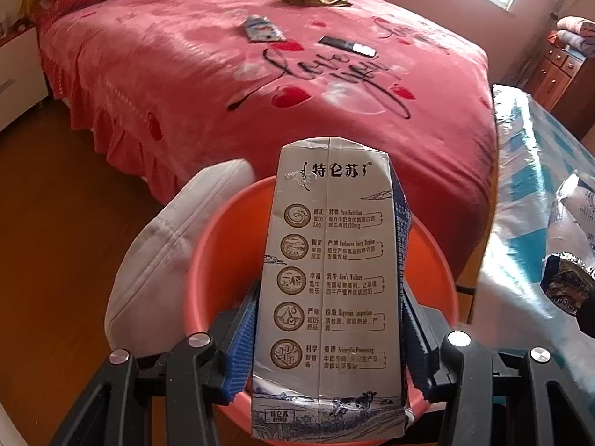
* **the milk carton grip opening:** 5.5 cm
* **nearer the camera, the milk carton or the orange bin:** the milk carton
* **the orange bin located at column 221, row 262 distance from the milk carton located at column 334, row 281:** 12.9 cm
